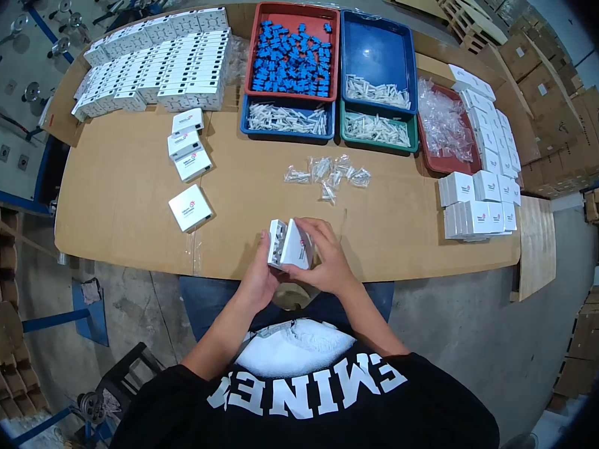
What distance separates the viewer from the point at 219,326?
1.176 ft

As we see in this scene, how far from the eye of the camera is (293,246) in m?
0.42

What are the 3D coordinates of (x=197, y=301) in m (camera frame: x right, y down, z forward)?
(-0.234, 0.182, 0.476)

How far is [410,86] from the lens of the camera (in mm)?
541

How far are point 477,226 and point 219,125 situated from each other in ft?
2.39

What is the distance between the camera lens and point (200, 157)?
20.18 inches

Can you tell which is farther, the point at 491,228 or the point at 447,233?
the point at 447,233

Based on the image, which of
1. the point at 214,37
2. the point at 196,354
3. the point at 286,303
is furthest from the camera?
the point at 286,303

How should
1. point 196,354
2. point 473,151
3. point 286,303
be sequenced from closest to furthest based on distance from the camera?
point 196,354 → point 473,151 → point 286,303

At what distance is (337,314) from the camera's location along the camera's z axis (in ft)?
1.71

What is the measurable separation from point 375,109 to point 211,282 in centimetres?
64.7

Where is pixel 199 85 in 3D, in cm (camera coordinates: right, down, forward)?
(-25.2, -35.6, 47.1)

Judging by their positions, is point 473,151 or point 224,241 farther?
point 473,151

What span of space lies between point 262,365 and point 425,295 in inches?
50.82

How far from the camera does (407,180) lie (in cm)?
59.4

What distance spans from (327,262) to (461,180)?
461 millimetres

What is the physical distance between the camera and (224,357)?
1.151 feet

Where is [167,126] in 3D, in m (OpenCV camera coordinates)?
(-0.376, -0.281, 0.539)

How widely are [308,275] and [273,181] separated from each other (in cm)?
25.6

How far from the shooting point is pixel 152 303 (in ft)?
3.64

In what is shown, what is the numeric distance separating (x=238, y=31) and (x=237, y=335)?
859 millimetres

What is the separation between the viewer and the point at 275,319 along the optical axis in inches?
20.35

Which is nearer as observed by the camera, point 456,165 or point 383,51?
point 383,51
